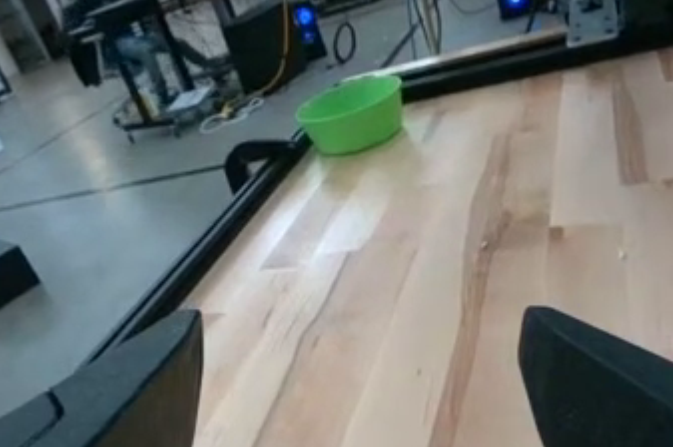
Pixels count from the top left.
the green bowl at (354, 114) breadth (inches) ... 4
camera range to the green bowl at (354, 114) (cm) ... 68
